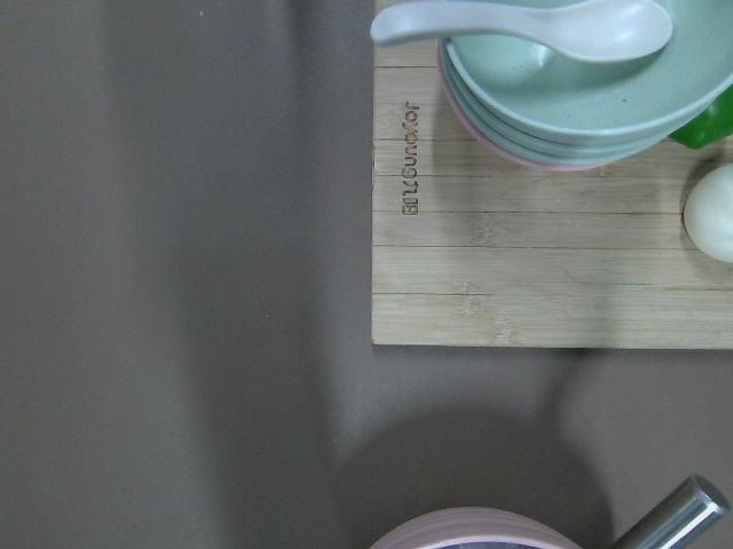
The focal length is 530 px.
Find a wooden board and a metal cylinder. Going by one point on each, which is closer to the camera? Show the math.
Wooden board: at (505, 254), depth: about 33.8 cm
Metal cylinder: at (688, 511), depth: about 22.7 cm
Compare the depths: 22.7 < 33.8
Answer: metal cylinder
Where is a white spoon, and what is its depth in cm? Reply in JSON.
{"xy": [601, 31], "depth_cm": 26.2}
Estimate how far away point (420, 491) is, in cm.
36.0
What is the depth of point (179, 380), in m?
0.36
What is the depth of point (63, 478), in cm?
37.2
